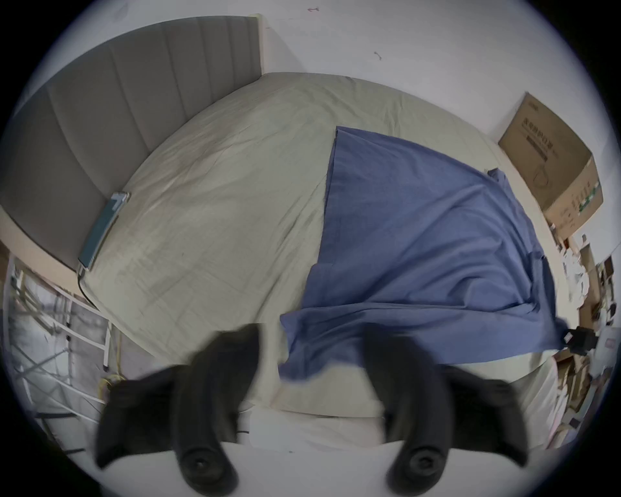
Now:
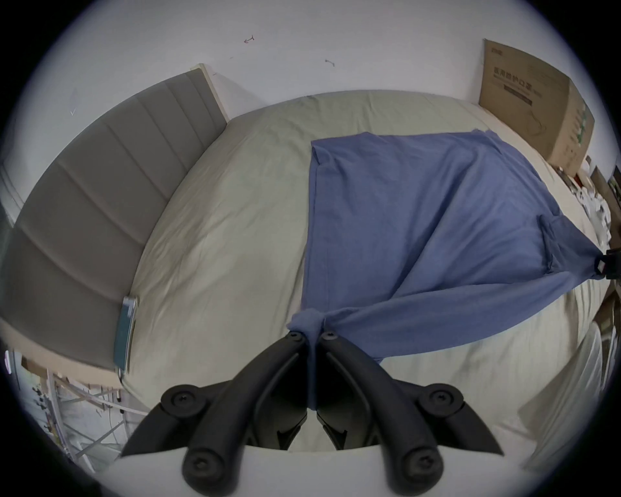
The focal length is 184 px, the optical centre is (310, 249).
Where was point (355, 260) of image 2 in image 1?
[364, 198]
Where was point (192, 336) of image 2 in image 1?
[182, 228]
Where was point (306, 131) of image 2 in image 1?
[339, 100]
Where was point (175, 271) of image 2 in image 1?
[182, 172]
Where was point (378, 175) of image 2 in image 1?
[395, 150]
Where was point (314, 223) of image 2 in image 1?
[334, 162]
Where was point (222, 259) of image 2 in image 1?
[238, 169]
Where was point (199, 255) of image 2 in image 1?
[213, 162]
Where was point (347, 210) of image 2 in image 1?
[365, 163]
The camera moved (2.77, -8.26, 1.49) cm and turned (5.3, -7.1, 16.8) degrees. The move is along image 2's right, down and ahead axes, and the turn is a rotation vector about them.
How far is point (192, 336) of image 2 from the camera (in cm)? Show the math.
Match in image 1: (182, 228)
Lens distortion: too large to triangulate
Depth by eye ≈ 20.3 cm
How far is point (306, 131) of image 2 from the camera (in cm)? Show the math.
Match in image 1: (339, 100)
Lens distortion: too large to triangulate
Depth by eye ≈ 43.4 cm
